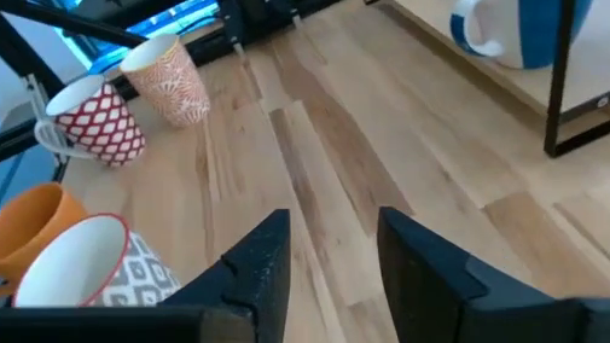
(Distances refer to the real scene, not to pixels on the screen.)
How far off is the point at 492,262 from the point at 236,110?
0.366 meters

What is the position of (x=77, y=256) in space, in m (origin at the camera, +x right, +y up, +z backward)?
(-0.172, -0.064, -0.293)

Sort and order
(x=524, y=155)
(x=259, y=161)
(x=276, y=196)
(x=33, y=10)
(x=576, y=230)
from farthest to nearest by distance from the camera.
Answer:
1. (x=33, y=10)
2. (x=259, y=161)
3. (x=276, y=196)
4. (x=524, y=155)
5. (x=576, y=230)

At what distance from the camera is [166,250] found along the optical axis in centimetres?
39.2

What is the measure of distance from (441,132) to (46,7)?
1.922 ft

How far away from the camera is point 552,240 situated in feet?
0.890

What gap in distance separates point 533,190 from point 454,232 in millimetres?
69

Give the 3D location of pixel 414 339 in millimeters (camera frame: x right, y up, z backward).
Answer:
(23, -35, -82)

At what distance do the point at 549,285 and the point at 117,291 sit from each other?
0.274 metres

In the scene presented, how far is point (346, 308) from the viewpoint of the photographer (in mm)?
289

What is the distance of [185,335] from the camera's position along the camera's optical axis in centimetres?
3.6

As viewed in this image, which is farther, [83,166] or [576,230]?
[83,166]

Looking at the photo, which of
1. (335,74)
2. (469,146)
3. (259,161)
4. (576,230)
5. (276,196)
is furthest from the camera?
(335,74)

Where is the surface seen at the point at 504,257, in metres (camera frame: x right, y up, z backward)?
(0.138, -0.060, -0.275)

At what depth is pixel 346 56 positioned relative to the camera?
525 mm

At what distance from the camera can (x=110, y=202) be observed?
480 millimetres

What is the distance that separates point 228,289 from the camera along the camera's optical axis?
0.064m

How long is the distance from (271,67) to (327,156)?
0.233 metres

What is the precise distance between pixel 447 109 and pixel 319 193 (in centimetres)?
15.5

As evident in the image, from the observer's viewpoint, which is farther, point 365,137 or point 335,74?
point 335,74

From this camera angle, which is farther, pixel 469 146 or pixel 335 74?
pixel 335 74

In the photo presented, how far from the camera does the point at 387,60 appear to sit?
1.595ft

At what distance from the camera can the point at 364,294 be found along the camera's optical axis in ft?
0.957
